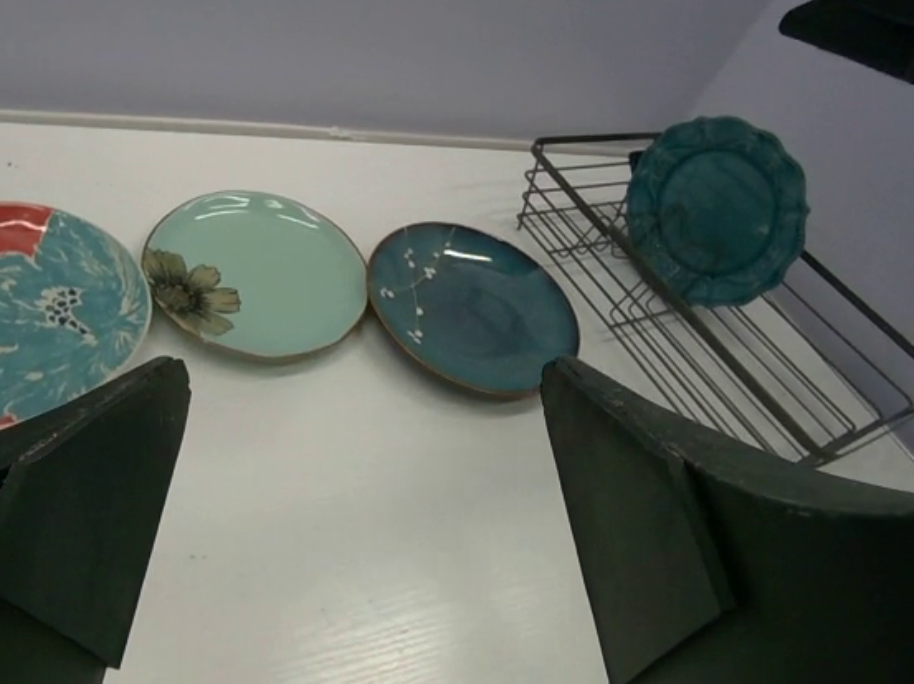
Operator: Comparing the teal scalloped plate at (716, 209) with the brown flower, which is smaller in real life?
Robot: The brown flower
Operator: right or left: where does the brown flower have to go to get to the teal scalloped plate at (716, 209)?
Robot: Right
